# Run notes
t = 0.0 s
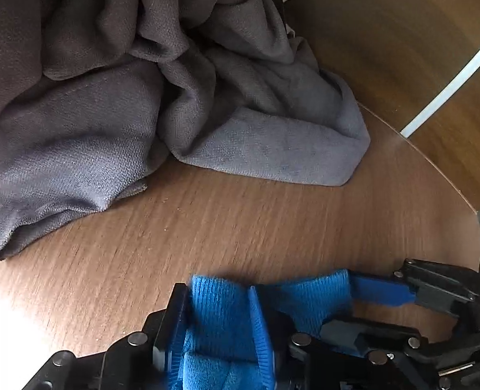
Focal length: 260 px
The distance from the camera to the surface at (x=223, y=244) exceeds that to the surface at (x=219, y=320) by 3.7cm.
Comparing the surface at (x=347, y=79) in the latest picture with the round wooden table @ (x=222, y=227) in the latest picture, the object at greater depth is the surface at (x=347, y=79) in the latest picture.
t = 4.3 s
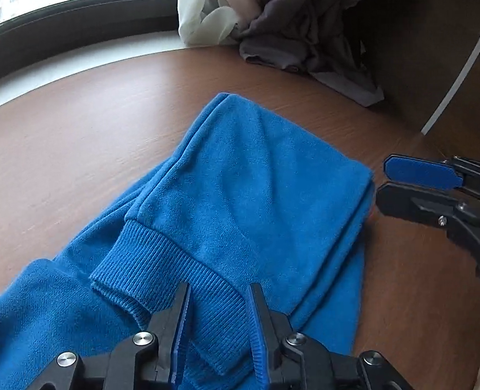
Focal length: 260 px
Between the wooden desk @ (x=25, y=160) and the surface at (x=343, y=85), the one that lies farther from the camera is the surface at (x=343, y=85).
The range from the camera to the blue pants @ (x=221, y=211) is 15.2cm.
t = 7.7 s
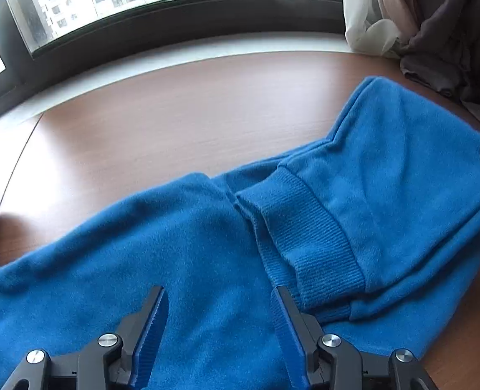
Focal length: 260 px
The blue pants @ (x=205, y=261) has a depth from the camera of 13.7cm.
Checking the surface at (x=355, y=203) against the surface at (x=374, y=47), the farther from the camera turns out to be the surface at (x=374, y=47).
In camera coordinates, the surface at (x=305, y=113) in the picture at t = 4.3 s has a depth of 31.6cm.
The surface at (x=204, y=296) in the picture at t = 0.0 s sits 10.1cm from the camera.
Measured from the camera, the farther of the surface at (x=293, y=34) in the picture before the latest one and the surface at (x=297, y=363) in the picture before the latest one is the surface at (x=293, y=34) in the picture before the latest one.
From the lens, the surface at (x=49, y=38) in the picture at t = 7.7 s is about 34.5cm away.
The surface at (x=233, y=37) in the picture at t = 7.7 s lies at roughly 41.8cm from the camera.
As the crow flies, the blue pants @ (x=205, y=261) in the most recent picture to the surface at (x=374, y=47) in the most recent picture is 48.5cm.
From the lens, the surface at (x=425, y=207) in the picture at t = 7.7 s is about 14.6cm away.
